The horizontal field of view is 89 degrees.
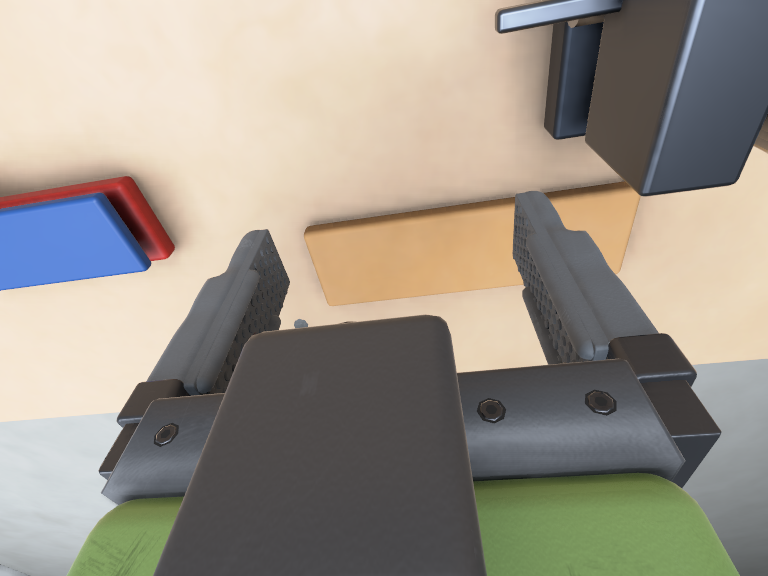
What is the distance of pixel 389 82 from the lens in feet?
0.71

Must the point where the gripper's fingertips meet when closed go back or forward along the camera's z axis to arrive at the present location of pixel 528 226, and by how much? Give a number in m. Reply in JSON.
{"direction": "back", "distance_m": 0.028}

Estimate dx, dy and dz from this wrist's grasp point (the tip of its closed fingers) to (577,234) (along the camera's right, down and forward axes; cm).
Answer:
(5.4, 0.3, -4.1)

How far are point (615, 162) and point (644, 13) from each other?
2.04 inches

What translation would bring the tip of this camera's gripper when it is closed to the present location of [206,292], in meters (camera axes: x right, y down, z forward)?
(-0.061, 0.020, -0.031)

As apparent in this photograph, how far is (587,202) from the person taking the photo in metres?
0.24

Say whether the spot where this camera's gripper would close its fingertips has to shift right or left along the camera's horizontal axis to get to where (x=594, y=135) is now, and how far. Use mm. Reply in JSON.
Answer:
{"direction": "right", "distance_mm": 94}

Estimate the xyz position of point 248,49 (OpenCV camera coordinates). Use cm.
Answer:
(-7.2, -12.7, 20.7)

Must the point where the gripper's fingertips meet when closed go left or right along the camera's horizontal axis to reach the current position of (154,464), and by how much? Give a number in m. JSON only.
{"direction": "left", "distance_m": 0.045}

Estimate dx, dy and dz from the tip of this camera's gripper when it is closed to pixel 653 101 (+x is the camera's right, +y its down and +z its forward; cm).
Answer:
(8.9, -4.5, -2.4)

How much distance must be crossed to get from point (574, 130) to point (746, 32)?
9.6 cm

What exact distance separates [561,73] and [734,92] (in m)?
0.09

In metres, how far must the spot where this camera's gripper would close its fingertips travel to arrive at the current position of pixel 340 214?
0.12

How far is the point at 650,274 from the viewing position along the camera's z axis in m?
0.30

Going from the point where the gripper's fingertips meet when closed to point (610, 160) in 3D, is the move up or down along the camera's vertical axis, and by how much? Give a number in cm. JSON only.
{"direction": "up", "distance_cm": 3.6}

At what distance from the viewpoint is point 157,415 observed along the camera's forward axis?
7.8cm

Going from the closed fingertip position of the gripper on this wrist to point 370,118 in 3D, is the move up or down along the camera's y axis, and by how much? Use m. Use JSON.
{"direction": "up", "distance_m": 0.081}

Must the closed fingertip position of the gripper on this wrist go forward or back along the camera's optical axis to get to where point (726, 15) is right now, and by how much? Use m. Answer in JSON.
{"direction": "back", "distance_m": 0.046}

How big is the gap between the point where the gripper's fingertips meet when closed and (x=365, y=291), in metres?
0.14

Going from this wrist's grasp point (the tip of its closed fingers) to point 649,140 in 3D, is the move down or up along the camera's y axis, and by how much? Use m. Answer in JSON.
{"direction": "up", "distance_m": 0.034}
